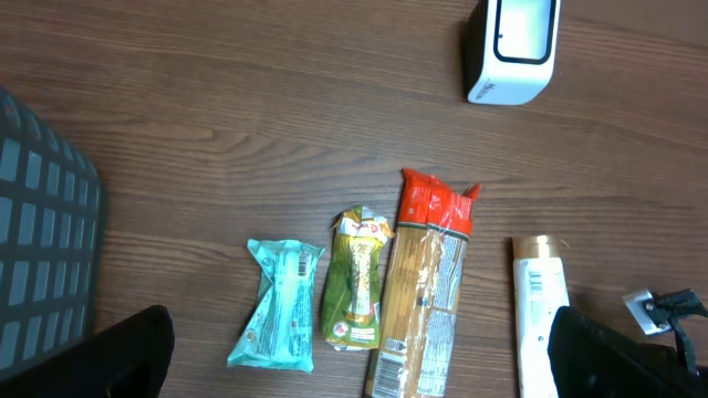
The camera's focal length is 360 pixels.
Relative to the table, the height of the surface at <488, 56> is 6.3cm.
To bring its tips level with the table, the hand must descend 30.3cm.
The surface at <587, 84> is 0.0cm above the table.
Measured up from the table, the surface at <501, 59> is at 6.5cm.
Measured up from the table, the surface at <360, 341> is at 4.2cm.
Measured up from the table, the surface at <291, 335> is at 3.5cm.
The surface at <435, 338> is 4.2cm above the table.
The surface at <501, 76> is 5.7cm above the table.
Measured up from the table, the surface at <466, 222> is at 4.3cm.
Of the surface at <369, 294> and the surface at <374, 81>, the surface at <369, 294> is higher.
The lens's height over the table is 40.1cm.
